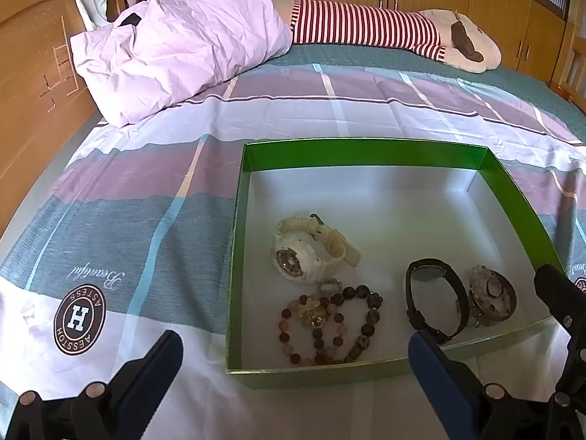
Q1. To place the white watch at (295, 258) at the shallow green box at (391, 154), which direction across the image would it travel, left or right?
A1. right

Q2. quick one: does the white watch at (295, 258) move right or left to get to the black watch at (429, 269)?
A2. right

Q3. Pick the white watch at (295, 258) as your reference: is the striped plush toy to the left or to the right in the frame?
A3. right

